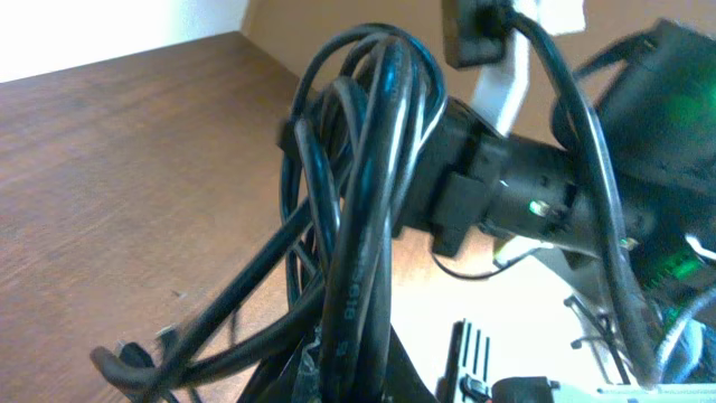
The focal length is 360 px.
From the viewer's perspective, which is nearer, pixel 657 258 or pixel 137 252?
pixel 657 258

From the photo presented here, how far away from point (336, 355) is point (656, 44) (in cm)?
19.3

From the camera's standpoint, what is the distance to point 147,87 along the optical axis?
0.61 metres

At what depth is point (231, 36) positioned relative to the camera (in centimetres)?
85.5

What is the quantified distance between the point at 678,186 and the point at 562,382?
28.4 cm

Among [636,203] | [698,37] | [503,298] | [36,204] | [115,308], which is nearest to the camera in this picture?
[698,37]

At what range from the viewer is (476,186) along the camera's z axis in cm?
17.5

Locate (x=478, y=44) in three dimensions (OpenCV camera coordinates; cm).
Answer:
(5.6, -7.4, 17.0)

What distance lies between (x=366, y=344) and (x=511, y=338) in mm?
702

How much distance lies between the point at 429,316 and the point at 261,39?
74.7 cm

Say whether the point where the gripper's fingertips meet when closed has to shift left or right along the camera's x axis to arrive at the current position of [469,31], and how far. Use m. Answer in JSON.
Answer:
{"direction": "right", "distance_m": 0.052}

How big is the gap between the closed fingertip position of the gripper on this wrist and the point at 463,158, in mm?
114

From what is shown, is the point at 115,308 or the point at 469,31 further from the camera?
the point at 115,308

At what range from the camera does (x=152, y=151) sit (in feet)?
1.75

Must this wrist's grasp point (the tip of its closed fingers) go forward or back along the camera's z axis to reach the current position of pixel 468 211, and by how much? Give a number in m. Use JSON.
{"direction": "forward", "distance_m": 0.081}

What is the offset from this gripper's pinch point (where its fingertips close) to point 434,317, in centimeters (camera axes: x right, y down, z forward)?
(12.8, 15.9, 51.3)

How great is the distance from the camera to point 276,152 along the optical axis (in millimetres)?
673

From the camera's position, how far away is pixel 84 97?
53.3 centimetres

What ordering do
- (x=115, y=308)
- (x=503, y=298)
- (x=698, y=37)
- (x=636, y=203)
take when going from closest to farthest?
(x=698, y=37) < (x=636, y=203) < (x=115, y=308) < (x=503, y=298)

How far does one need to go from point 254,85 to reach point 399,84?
77.9 cm

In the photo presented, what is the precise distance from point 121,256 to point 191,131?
0.837 feet

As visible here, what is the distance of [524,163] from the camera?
191 millimetres

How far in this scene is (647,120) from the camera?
16.8 cm

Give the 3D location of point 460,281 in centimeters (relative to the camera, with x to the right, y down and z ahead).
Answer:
(19.6, 15.3, 70.2)

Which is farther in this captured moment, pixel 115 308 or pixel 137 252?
pixel 137 252

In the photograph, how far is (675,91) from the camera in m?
0.16

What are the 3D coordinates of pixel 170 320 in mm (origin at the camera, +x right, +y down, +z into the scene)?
(-209, 132, 401)
